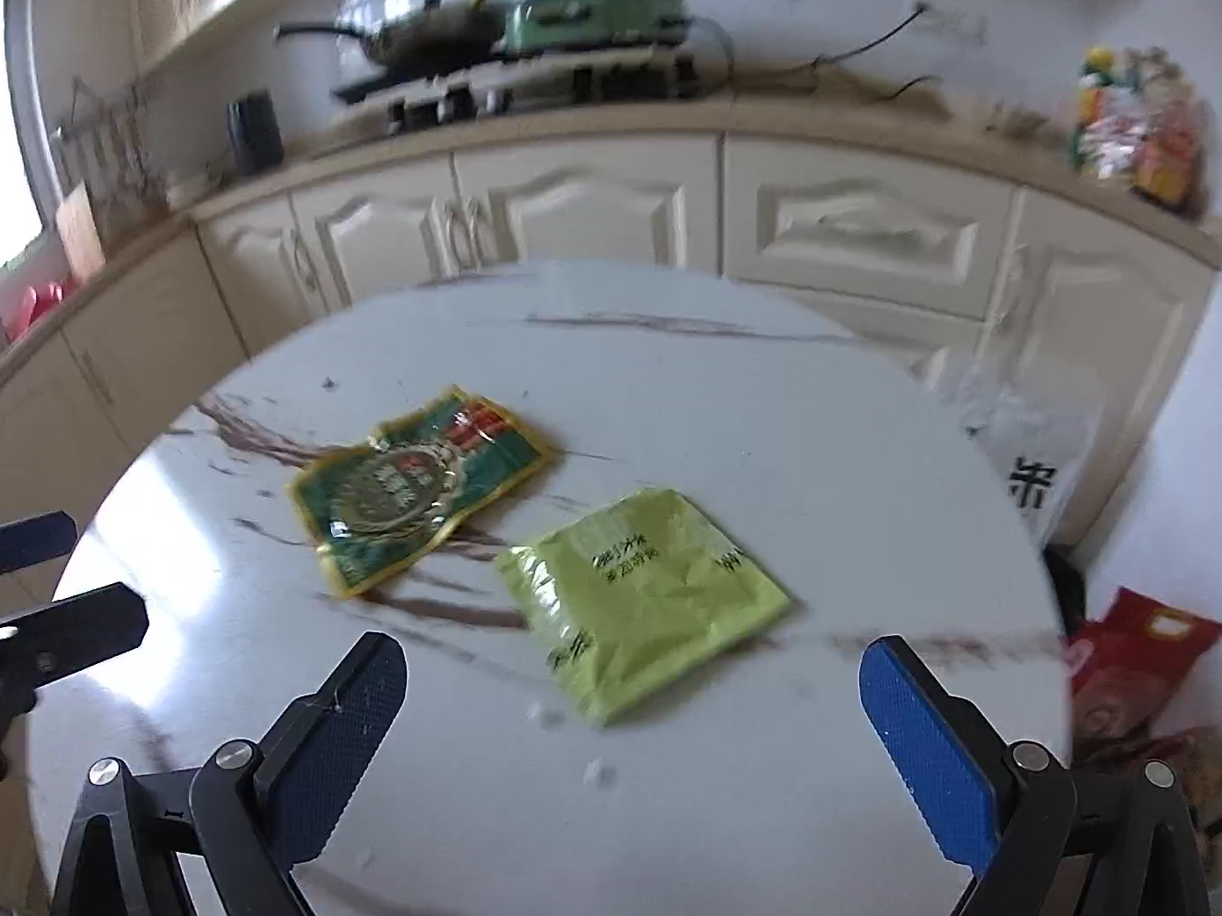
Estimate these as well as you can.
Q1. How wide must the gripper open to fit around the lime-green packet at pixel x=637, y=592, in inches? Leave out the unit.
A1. 3.1

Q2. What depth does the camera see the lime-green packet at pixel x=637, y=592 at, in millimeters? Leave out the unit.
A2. 184

